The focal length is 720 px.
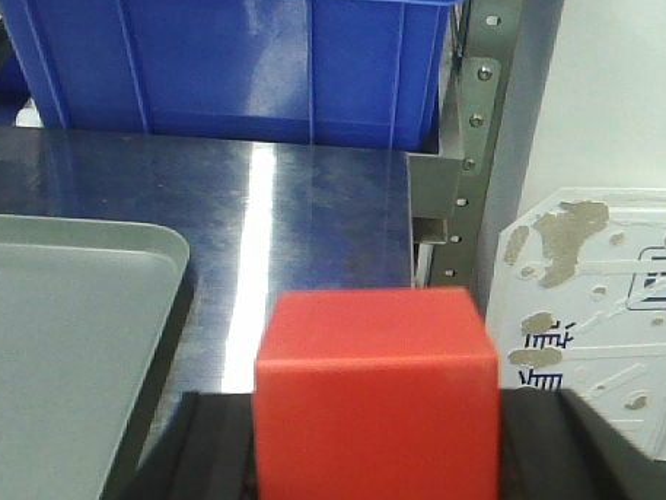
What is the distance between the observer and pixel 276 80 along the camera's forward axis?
1.833 ft

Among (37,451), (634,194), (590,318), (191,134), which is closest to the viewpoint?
(37,451)

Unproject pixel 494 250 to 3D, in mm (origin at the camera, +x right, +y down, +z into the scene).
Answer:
(202, 0, 888)

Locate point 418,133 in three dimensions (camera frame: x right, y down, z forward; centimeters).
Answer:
(7.1, -9.7, 59.2)

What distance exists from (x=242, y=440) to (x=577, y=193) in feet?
2.637

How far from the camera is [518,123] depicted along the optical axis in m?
0.849

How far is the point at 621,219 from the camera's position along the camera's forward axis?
0.857 metres

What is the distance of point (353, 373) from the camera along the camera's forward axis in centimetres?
9.3

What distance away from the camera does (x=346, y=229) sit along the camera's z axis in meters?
0.486

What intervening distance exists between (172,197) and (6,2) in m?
0.185

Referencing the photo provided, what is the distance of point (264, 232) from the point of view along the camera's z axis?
479mm

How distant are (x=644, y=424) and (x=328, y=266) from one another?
2.591 ft

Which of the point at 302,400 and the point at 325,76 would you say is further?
the point at 325,76

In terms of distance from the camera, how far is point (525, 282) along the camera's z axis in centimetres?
89.7

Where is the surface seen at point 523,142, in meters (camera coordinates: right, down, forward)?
(0.226, -0.128, 0.841)

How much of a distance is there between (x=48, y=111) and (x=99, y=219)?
0.517 feet

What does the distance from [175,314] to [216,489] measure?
329 mm

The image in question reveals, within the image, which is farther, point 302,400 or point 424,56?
point 424,56

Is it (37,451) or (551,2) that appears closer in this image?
(37,451)

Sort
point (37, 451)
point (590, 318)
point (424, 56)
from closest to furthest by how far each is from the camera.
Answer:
point (37, 451)
point (424, 56)
point (590, 318)

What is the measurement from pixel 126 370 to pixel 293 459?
29.5cm

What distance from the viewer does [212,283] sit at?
43.4cm

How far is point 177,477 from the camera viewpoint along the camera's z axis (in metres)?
0.092
